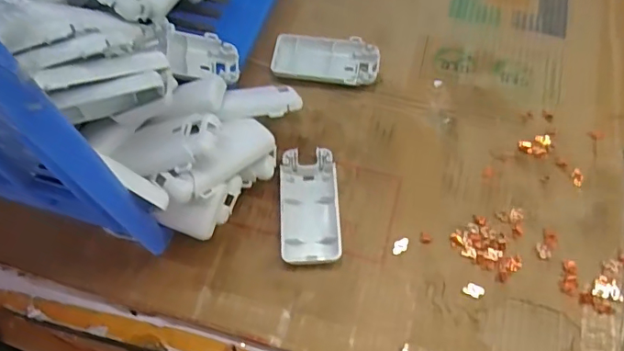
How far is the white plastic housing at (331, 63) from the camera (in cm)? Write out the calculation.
Endpoints: (273, 51), (379, 64)
Physical span ≈ 9.9 cm
Apparent span = √((379 - 273)² + (64 - 51)²) = 107 px
Focal length ≈ 510 px
Distance = focal length · physical span / apparent span = 510 · 9.9 / 107 = 47.2 cm
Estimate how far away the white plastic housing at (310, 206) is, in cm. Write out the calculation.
Endpoints: (316, 148), (319, 263)
Physical span ≈ 9.3 cm
Apparent span = √((319 - 316)² + (263 - 148)²) = 115 px
Distance = focal length · physical span / apparent span = 510 · 9.3 / 115 = 41.2 cm
